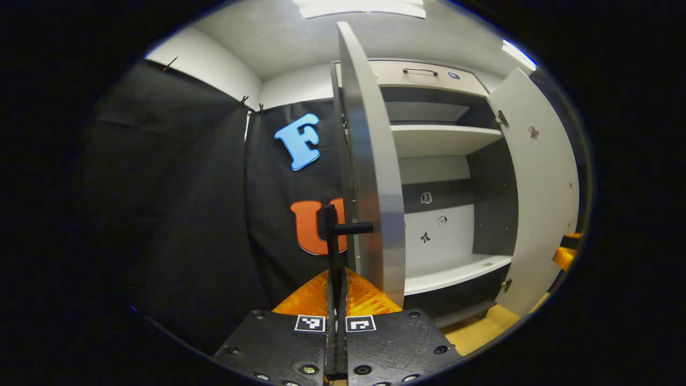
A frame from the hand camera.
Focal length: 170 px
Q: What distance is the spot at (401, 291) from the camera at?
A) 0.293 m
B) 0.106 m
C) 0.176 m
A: B)
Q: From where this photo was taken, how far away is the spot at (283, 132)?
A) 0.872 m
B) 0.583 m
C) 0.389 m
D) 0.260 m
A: A)
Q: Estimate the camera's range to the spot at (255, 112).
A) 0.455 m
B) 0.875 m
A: B)
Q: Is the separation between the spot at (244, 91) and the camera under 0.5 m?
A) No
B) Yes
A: A)
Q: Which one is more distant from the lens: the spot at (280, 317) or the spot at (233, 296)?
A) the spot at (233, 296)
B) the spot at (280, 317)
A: A)
